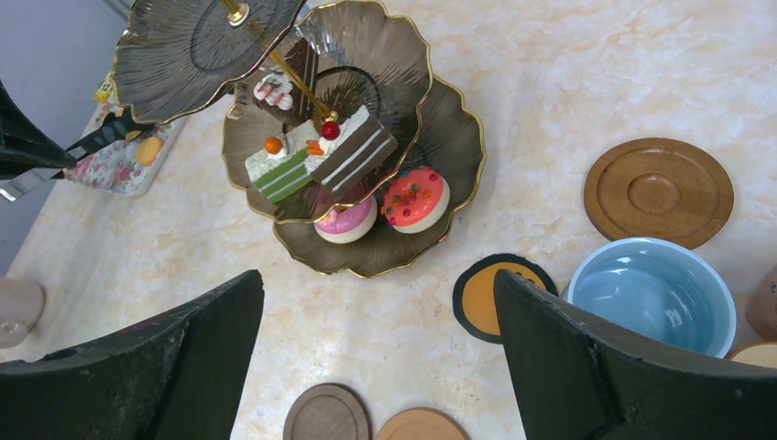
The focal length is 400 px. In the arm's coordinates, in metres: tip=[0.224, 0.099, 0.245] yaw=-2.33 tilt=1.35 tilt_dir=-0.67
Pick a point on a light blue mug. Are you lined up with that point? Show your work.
Light blue mug: pixel (643, 283)
Where the gripper would land, going straight down: (475, 359)
Error right in the image ~ 0.141 m
Error up in the image ~ 0.048 m
Image right, in the arm's axes = (cos(yaw), sin(yaw)) = (cos(-2.33), sin(-2.33)) = (-0.688, -0.725)
Image up, in the arm's axes = (-sin(yaw), cos(yaw)) = (0.725, -0.688)
Move = error right * image right + error up * image up = 0.141 * (-0.688, -0.725) + 0.048 * (0.725, -0.688) = (-0.062, -0.135) m
Target = tip + move = (0.224, 0.099) + (-0.062, -0.135) = (0.162, -0.036) m
Length of the move = sqrt((-0.062)**2 + (-0.135)**2) = 0.149 m
Lined up (within 0.02 m)? 0.149 >= 0.02, so no
